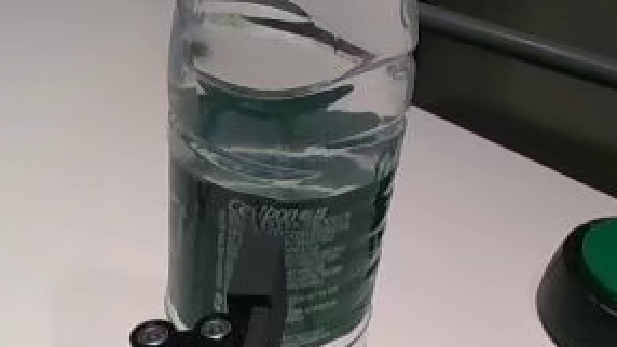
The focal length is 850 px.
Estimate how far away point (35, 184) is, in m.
0.388
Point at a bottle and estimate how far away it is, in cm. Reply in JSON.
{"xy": [296, 14], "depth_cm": 19.4}
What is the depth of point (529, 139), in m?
0.950
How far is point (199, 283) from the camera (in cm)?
22.2
